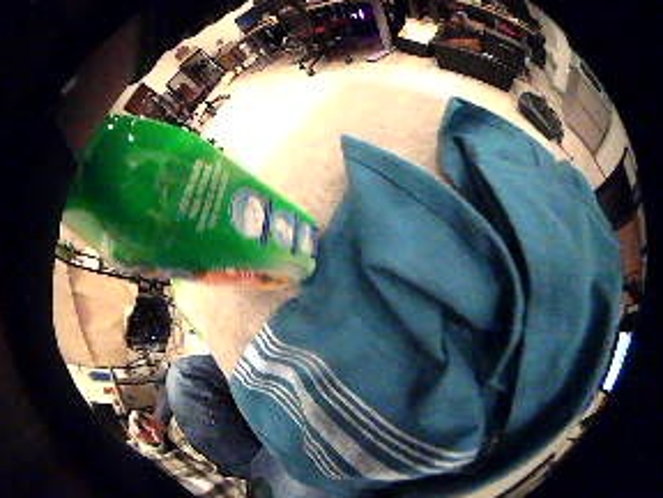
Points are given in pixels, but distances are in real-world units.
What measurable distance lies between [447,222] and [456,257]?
1.7 cm

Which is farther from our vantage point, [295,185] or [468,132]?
[295,185]

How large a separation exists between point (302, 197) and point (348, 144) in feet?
0.251

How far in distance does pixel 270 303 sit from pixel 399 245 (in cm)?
12.5

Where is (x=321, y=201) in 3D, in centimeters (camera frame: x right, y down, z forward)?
(-1.0, -4.3, 15.6)

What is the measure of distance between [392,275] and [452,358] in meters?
0.061

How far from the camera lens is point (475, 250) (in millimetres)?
69

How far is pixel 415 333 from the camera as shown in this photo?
0.081m

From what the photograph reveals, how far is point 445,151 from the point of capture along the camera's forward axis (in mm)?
111

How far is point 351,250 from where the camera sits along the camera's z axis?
0.128 metres

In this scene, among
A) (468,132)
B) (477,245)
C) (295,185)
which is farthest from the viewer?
(295,185)

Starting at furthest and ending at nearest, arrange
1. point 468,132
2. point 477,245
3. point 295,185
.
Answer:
1. point 295,185
2. point 468,132
3. point 477,245

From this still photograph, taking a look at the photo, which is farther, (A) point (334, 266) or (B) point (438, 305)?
(A) point (334, 266)

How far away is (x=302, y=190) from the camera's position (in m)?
0.168

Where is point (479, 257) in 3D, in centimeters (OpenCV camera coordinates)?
(7.1, 0.4, 6.7)

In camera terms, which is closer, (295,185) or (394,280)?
(394,280)

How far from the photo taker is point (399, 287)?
82mm

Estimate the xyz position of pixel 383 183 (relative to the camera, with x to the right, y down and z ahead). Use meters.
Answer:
(0.029, -0.037, 0.091)

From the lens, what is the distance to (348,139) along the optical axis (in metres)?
0.104

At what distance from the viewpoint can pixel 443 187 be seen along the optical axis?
7.5 centimetres

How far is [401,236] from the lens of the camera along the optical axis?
0.083 metres

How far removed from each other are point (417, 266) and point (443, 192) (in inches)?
1.55

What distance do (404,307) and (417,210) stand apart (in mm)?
50
